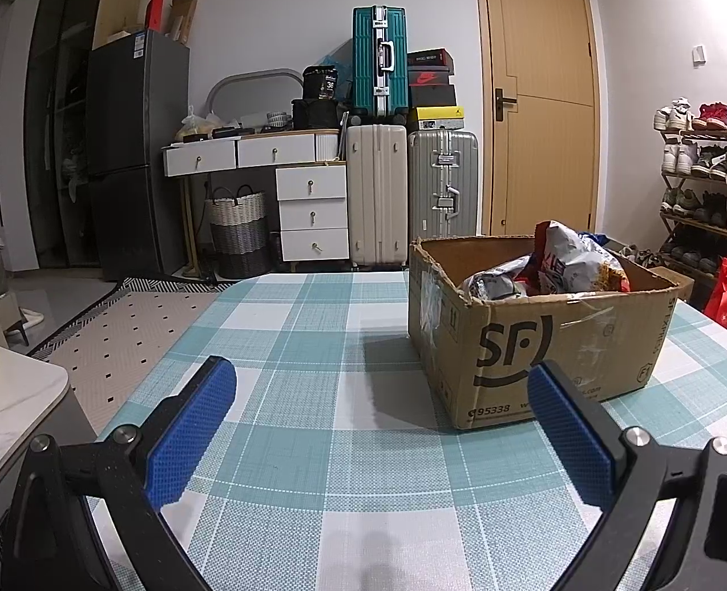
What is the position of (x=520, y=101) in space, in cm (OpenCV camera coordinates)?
(102.0, -124.9, 187.2)

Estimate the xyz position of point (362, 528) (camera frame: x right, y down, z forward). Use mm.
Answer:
(-2, 132, 166)

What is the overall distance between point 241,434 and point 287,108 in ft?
6.56

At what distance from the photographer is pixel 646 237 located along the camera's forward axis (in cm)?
169.1

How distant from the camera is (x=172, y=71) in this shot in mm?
1498

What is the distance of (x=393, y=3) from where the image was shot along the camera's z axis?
1606 millimetres

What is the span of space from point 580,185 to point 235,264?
7.674 ft

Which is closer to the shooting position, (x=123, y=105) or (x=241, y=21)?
(x=123, y=105)

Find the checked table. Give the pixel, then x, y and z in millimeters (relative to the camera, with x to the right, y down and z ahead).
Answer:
(333,414), at (-24, 92, 261)

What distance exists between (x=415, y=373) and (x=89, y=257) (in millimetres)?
2339

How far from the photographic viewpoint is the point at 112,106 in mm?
1339

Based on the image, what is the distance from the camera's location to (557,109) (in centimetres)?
188.5

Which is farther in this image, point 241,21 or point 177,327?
point 241,21

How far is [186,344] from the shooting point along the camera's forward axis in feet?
1.17

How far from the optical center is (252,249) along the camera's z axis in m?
1.78

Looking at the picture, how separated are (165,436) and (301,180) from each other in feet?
5.45

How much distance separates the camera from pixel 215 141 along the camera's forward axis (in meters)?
1.48

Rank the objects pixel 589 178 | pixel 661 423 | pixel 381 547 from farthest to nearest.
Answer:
1. pixel 589 178
2. pixel 661 423
3. pixel 381 547
